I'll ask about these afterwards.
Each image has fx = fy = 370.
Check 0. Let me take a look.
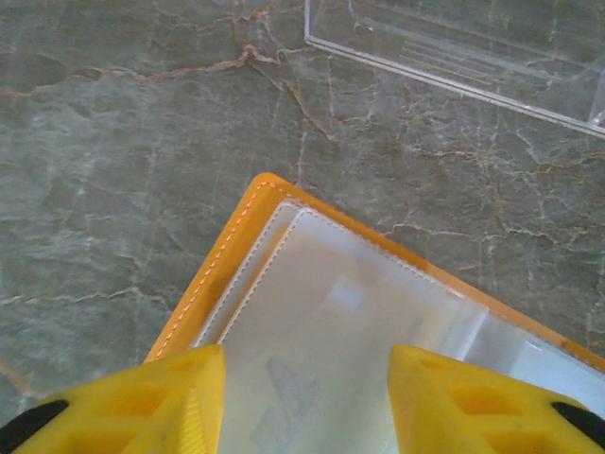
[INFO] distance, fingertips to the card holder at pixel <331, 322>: 2 centimetres
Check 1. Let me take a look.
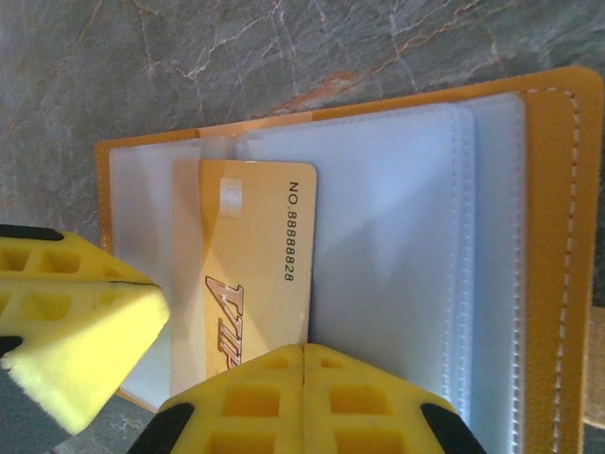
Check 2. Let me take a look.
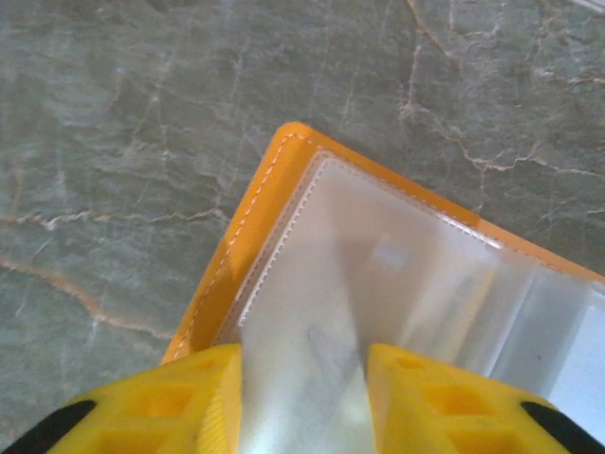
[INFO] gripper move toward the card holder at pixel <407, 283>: 3 centimetres to the right, 2 centimetres up, 1 centimetre forward
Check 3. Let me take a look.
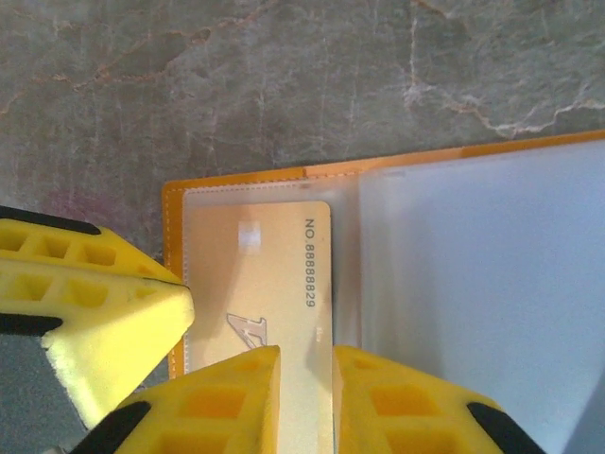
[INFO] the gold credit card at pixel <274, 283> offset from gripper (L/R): 1 centimetre to the left
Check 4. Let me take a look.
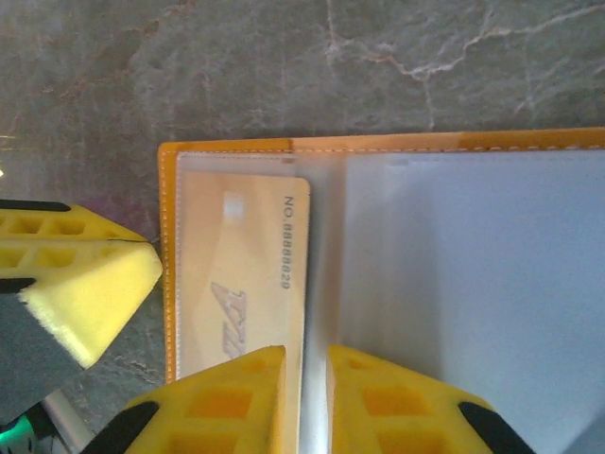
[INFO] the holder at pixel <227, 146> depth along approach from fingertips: 5 centimetres
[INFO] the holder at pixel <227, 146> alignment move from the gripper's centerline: 3 centimetres to the left, 4 centimetres up
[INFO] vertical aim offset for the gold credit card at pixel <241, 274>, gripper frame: 1 centimetre up
